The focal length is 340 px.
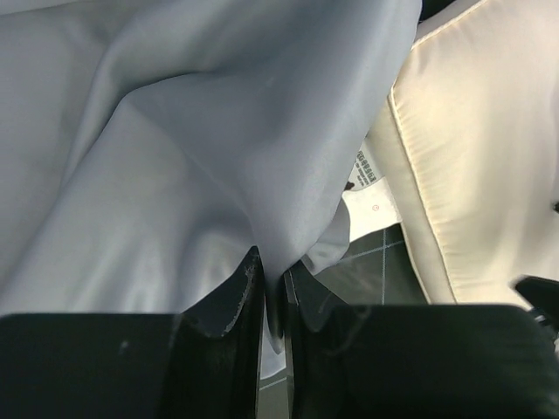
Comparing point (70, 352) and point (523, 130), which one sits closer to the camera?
point (70, 352)

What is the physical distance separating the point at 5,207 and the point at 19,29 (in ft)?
0.334

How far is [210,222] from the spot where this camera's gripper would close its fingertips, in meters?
0.091

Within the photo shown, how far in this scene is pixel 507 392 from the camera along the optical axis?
0.030 m

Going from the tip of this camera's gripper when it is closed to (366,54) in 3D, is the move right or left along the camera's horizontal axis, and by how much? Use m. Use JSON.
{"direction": "right", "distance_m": 0.039}

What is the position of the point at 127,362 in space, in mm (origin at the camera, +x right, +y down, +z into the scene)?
(-14, 14, 31)

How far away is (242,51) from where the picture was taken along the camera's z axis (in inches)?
7.85

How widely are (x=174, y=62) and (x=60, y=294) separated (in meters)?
0.164

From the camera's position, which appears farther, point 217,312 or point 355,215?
point 355,215

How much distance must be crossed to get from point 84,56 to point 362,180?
21.3 cm

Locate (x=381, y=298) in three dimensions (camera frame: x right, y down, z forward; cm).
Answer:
(10.5, 9.1, 35.6)

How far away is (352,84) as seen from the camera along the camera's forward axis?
0.459ft

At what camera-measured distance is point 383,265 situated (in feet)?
1.127

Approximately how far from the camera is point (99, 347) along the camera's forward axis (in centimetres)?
3.2

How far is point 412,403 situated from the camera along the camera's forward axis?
0.029 m

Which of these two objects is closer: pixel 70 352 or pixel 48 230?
pixel 70 352

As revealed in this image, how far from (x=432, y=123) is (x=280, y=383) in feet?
0.887

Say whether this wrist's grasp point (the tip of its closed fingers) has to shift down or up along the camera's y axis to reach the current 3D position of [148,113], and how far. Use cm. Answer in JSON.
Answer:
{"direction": "up", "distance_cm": 7.8}

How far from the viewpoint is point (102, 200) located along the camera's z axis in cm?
21.7

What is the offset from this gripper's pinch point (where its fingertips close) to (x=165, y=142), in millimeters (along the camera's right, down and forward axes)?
(-70, -62, 69)

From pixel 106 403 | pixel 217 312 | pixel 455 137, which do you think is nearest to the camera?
pixel 106 403

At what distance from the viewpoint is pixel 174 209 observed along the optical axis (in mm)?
231

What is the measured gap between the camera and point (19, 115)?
0.642 feet

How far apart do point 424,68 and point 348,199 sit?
4.56 inches

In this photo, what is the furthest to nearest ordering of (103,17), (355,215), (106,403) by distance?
(355,215) > (103,17) > (106,403)

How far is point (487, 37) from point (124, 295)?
0.294 m

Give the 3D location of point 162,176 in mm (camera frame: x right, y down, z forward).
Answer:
(-77, -23, 225)
